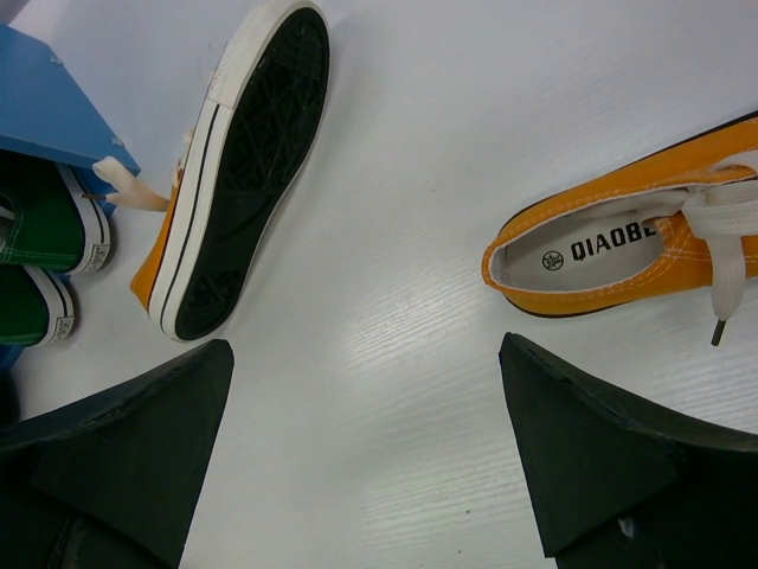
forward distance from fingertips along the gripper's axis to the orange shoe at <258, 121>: 175 millimetres
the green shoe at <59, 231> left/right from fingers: 257 millimetres left
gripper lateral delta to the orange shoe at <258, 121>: 67 millimetres left
